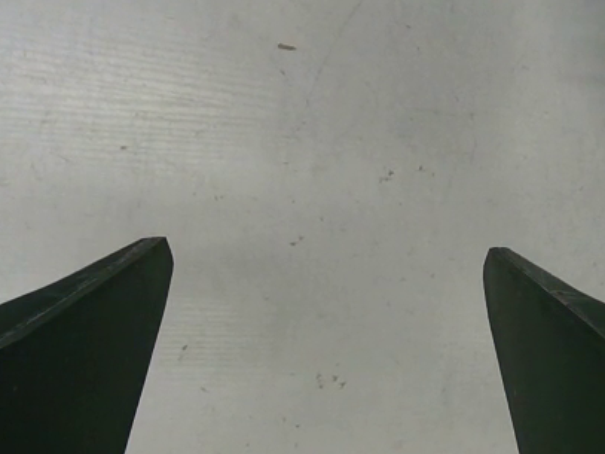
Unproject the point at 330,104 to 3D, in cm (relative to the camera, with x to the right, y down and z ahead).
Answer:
(2.0, -8.4, 39.8)

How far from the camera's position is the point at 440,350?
0.438 meters

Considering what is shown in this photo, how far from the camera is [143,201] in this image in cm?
37.7

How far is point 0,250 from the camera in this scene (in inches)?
14.23

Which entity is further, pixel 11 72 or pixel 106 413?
pixel 11 72

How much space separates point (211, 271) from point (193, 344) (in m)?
0.049

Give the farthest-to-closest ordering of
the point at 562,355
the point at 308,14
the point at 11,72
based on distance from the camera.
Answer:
the point at 308,14
the point at 11,72
the point at 562,355

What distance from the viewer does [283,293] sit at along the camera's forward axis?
15.93 inches

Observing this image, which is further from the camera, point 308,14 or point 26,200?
point 308,14

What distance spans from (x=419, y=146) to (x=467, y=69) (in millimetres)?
69

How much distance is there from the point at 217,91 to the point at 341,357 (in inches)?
7.96

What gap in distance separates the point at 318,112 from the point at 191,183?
0.098 m

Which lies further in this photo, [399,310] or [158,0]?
[399,310]

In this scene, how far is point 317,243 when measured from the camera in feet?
1.334

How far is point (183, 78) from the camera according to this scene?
374 mm

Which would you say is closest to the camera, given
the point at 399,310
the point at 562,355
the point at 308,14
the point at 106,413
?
the point at 562,355

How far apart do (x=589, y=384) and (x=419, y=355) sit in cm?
35.8

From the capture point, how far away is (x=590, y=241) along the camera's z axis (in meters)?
0.460

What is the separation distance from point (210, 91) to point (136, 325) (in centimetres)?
27.0

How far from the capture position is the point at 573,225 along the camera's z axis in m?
0.455

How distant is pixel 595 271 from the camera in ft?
1.524

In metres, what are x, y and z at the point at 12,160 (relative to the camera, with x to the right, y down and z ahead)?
(-0.172, -0.040, 0.357)

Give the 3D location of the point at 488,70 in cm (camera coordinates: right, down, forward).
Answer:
(13.9, -11.7, 42.3)
